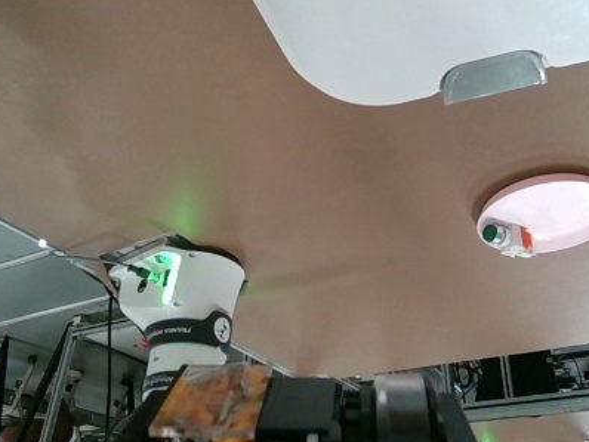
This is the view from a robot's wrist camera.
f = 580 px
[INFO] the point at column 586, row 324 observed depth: 1.091 m
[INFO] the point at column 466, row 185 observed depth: 0.703 m
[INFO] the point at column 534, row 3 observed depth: 0.300 m
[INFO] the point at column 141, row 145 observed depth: 0.662 m
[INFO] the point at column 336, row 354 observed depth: 1.280 m
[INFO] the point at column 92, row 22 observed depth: 0.515 m
